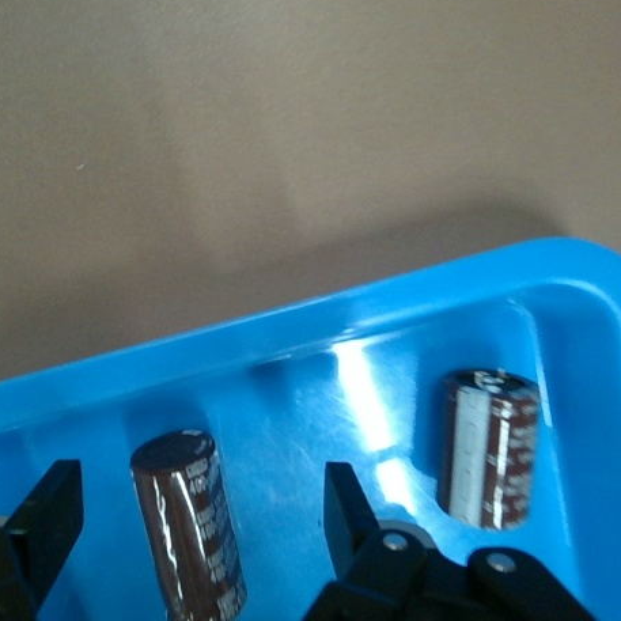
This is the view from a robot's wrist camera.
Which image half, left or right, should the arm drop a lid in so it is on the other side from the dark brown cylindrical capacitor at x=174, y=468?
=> right
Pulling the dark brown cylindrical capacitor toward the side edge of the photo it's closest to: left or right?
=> left
